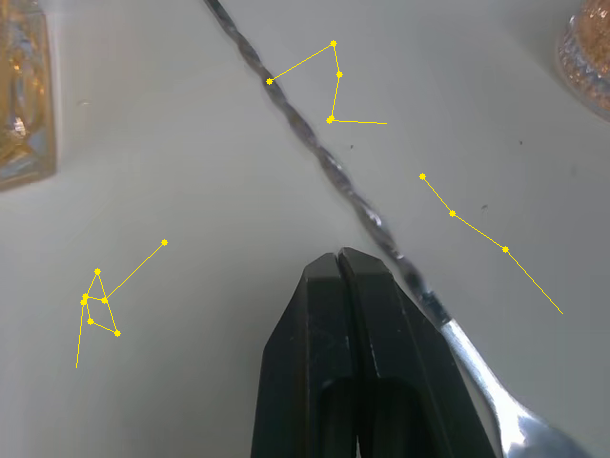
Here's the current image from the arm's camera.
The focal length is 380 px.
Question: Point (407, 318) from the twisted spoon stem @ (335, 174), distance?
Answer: 2.3 inches

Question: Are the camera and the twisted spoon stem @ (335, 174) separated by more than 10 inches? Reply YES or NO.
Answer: NO

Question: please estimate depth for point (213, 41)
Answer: 5.6 inches

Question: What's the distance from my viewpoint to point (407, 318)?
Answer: 2.6 inches

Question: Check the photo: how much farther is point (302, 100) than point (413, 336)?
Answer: 2.5 inches

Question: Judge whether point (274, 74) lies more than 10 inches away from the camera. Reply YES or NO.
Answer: NO

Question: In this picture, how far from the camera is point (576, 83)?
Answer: 5.0 inches

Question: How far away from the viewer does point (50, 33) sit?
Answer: 5.9 inches

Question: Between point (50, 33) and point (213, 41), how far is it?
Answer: 2.8 inches

